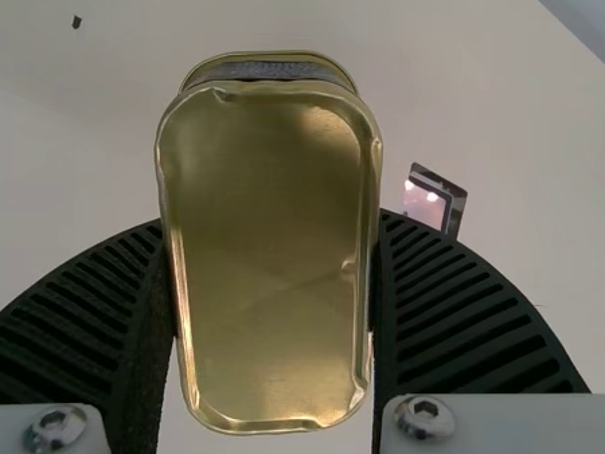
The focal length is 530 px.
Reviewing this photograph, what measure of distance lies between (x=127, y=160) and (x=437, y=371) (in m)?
0.233

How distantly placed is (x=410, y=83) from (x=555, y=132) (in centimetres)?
17.9

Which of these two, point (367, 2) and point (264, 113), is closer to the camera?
point (264, 113)

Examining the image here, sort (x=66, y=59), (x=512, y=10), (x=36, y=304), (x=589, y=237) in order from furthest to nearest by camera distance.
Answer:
1. (x=589, y=237)
2. (x=512, y=10)
3. (x=66, y=59)
4. (x=36, y=304)

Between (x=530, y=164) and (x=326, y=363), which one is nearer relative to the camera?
(x=326, y=363)

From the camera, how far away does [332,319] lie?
0.399 ft

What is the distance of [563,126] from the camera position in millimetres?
481

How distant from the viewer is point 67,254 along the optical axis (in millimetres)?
262

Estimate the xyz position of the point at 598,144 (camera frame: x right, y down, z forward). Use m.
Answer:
(0.294, -0.082, 0.510)

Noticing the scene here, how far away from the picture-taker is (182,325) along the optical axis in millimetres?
120

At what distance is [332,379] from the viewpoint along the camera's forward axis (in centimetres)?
12.6

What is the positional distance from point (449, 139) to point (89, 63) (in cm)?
26.1

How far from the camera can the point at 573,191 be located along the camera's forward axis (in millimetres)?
486

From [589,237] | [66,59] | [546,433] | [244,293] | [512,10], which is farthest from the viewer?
[589,237]

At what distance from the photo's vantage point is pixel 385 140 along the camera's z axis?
1.212 feet

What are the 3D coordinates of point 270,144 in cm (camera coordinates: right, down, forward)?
(-0.6, -1.7, 10.7)

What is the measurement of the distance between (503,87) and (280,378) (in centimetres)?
39.0

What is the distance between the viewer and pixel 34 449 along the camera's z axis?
0.064 m

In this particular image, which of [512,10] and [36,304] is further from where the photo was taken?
[512,10]

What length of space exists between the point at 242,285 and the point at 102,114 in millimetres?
192

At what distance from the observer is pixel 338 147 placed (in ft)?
0.355

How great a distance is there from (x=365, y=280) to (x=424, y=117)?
29.7 centimetres

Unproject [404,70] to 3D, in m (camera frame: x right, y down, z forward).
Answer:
(0.074, -0.115, 0.380)
